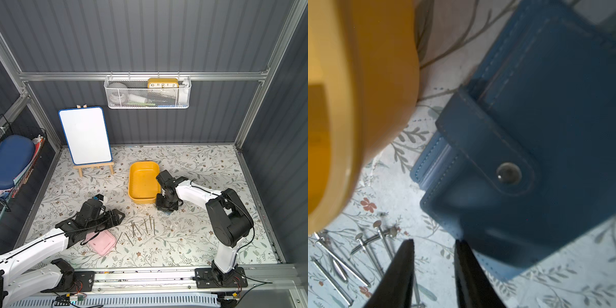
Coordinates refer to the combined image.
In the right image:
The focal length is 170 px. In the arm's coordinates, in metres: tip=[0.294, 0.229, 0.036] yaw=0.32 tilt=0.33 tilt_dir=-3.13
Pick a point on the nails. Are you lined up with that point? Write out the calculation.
Nails: at (344, 264)
Going straight down, the gripper lands at: (442, 236)
Error right in the image ≈ -0.110 m
Error up in the image ≈ -0.088 m
Image right, in the arm's axes = (cos(yaw), sin(yaw)) = (cos(0.32), sin(0.32)) = (0.949, 0.315)
Image up, in the arm's axes = (-sin(yaw), cos(yaw)) = (-0.315, 0.949)
Move = error right * image right + error up * image up = -0.110 * (0.949, 0.315) + (-0.088) * (-0.315, 0.949) = (-0.077, -0.118) m
Goal = tip + move = (0.294, 0.229) + (-0.077, -0.118) = (0.217, 0.111) m
Length of the move = sqrt((-0.077)^2 + (-0.118)^2) = 0.141 m
Lined up (within 0.02 m)? 0.141 >= 0.02, so no
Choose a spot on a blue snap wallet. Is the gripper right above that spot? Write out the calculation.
Blue snap wallet: at (571, 133)
Going straight down, the gripper lands at: (442, 236)
Error right in the image ≈ 0.050 m
Error up in the image ≈ 0.065 m
Image right, in the arm's axes = (cos(yaw), sin(yaw)) = (cos(0.32), sin(0.32)) = (0.949, 0.315)
Image up, in the arm's axes = (-sin(yaw), cos(yaw)) = (-0.315, 0.949)
Move = error right * image right + error up * image up = 0.050 * (0.949, 0.315) + 0.065 * (-0.315, 0.949) = (0.027, 0.077) m
Goal = tip + move = (0.294, 0.229) + (0.027, 0.077) = (0.321, 0.306) m
Length of the move = sqrt(0.027^2 + 0.077^2) = 0.082 m
Lined up (within 0.02 m)? 0.082 >= 0.02, so no
